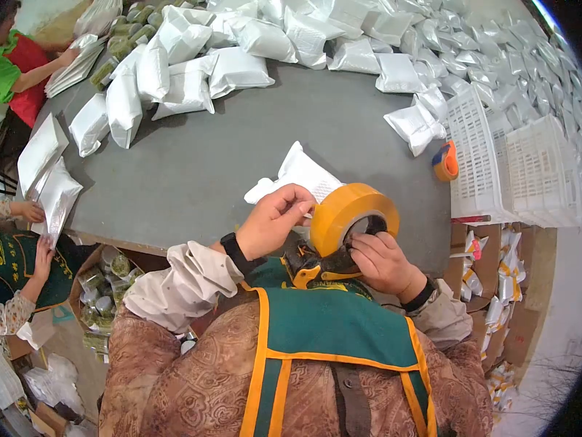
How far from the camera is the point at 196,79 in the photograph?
505 mm

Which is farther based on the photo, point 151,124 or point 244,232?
point 151,124

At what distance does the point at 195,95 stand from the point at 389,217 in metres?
0.573

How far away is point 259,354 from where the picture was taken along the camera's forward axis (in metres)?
0.169

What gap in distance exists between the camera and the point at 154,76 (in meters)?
0.408

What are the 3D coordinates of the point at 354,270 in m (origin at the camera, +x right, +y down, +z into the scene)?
(0.102, 0.083, 0.342)

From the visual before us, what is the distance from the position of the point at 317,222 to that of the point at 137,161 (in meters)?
0.589

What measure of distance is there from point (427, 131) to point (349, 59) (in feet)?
1.190

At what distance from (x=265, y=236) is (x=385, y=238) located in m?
0.181

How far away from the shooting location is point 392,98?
696mm

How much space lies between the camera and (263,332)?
190mm

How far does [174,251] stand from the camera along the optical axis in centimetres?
29.0

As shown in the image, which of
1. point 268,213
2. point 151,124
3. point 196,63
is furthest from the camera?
point 151,124

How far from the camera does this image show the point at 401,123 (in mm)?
662

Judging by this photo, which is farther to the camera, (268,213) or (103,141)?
(103,141)

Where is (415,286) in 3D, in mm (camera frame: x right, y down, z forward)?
(218, 117, 330)

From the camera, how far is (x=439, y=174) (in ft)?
2.263

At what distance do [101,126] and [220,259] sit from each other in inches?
25.72

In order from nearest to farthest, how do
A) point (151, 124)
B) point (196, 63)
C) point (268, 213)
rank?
point (268, 213) < point (196, 63) < point (151, 124)

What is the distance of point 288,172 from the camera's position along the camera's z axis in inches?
21.11

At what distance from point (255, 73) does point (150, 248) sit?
60.1cm

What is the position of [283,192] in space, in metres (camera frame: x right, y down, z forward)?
(-0.010, -0.035, 0.305)

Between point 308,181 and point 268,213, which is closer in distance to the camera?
point 268,213
